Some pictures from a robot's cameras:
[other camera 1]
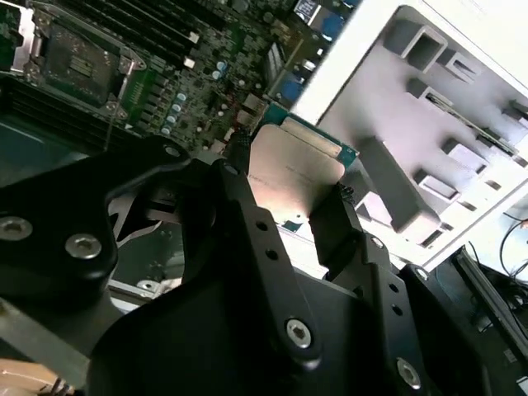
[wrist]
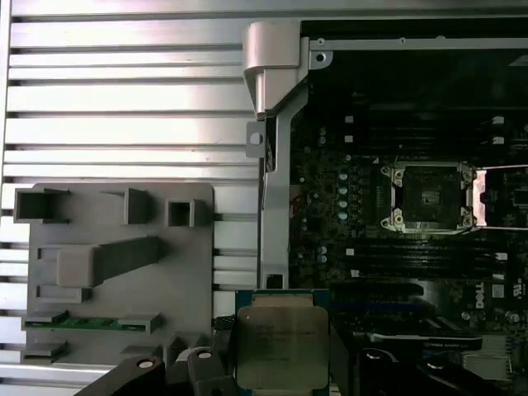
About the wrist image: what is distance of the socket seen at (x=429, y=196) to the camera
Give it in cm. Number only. 33.7
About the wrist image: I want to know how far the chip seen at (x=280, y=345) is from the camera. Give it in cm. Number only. 15.0
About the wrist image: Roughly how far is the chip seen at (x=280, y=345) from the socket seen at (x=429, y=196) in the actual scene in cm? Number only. 25.9
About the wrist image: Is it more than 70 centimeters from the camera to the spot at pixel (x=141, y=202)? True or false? false
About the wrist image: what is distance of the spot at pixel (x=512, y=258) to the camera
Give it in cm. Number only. 33.1
